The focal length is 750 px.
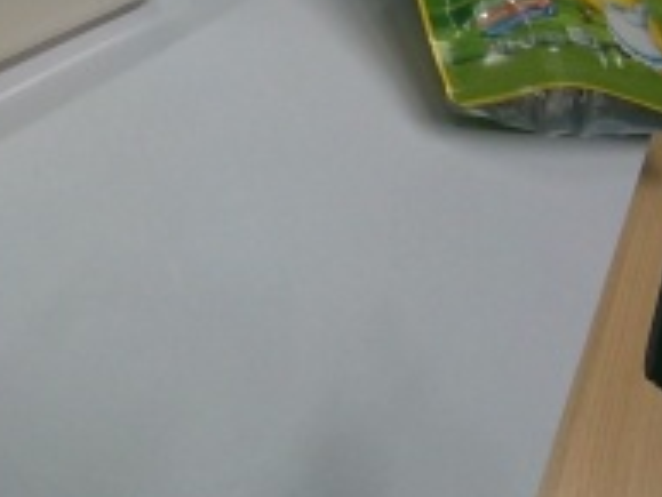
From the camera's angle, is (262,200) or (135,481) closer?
(135,481)

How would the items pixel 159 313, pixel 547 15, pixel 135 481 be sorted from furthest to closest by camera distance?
pixel 547 15 → pixel 159 313 → pixel 135 481

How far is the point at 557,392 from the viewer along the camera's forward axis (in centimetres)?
23.4

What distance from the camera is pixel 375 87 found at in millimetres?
335

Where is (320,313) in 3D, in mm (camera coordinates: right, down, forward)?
(-4, 20, 229)

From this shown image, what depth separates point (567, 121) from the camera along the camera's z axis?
1.133 ft

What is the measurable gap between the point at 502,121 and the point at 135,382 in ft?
0.70

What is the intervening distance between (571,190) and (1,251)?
22.4cm

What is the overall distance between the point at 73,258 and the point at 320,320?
3.01 inches

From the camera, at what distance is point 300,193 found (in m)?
0.27

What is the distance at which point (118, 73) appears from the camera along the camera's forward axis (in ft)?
0.95

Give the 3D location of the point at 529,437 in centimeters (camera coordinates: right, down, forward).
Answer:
(5.4, 5.2, 21.8)

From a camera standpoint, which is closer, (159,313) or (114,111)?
(159,313)

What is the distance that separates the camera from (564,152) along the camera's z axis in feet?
1.11

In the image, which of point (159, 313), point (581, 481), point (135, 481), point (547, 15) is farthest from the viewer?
point (547, 15)

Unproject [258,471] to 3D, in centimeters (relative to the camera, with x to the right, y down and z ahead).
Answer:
(-1.8, 5.5, 18.6)

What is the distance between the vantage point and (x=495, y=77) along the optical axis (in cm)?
32.4

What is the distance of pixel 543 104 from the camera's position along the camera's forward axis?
33.6 centimetres

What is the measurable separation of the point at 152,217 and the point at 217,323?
47 millimetres

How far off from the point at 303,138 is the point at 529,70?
0.10 meters

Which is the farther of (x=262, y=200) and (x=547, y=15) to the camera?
(x=547, y=15)

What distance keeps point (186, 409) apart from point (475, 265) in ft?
0.39

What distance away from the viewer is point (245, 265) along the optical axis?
0.768ft
